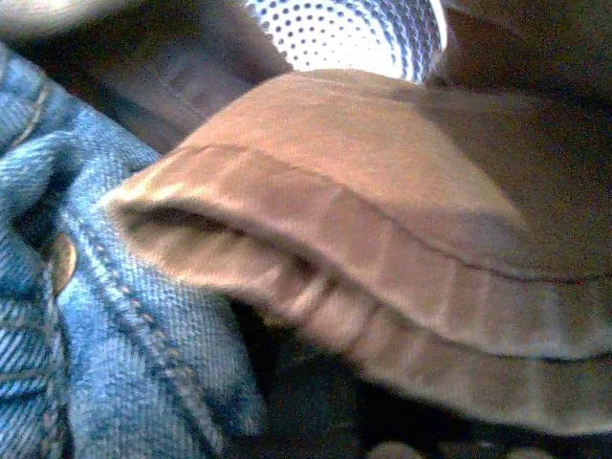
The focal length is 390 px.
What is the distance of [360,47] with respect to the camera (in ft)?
1.618

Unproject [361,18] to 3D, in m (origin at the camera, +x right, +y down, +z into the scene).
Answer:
(0.070, -0.260, 0.481)

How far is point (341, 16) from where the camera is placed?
484mm

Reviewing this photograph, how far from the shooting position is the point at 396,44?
19.08 inches

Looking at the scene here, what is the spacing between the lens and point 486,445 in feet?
0.217

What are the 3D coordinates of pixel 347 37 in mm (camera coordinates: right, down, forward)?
(53, -240, 491)

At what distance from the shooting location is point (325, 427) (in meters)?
0.064

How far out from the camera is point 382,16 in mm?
476

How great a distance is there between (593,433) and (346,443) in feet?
0.137

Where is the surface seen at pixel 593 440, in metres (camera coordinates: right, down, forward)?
(0.048, 0.036, 0.065)

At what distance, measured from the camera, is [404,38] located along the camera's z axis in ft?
1.572

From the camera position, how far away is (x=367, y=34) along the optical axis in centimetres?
48.8

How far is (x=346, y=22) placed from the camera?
0.486 meters
